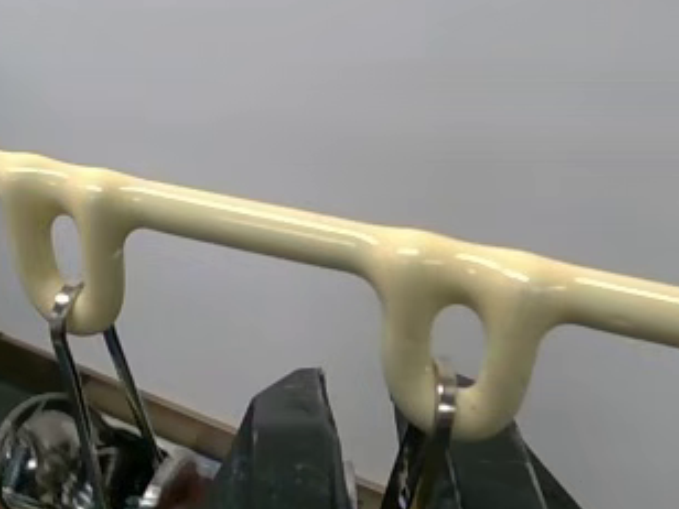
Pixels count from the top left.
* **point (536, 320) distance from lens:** 7.2 cm.
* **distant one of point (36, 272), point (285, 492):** Point (36, 272).
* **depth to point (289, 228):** 7.8 cm.
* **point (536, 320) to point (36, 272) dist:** 5.5 cm.
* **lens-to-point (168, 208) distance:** 8.2 cm.
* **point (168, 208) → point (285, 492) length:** 3.0 cm.
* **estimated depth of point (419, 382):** 7.7 cm.
